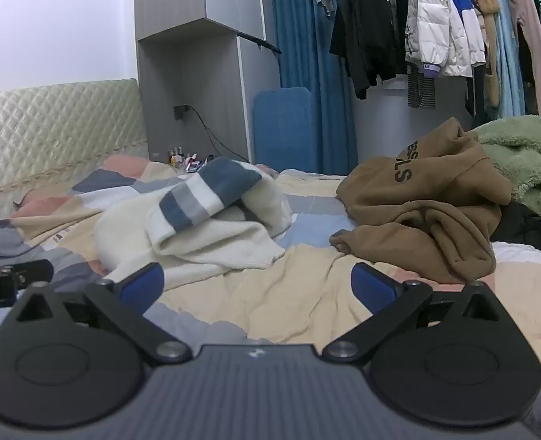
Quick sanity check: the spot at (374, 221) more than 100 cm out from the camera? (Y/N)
N
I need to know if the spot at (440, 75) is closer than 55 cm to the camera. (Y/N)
N
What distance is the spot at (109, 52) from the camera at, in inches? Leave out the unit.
47.0
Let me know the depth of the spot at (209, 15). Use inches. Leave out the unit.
45.0
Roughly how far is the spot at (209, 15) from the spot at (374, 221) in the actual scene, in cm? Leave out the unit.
125.6
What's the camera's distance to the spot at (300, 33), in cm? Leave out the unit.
195.0
